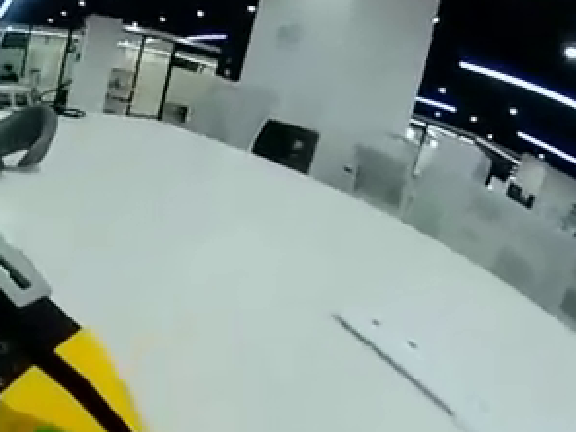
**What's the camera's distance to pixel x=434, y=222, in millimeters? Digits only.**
992

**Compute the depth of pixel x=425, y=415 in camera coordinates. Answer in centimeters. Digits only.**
23.2

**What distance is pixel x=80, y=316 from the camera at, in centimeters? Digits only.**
20.8

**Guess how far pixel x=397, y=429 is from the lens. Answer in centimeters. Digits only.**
20.8

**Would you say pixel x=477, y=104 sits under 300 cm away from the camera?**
No

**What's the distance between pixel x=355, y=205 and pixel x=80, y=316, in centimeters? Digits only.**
81.5

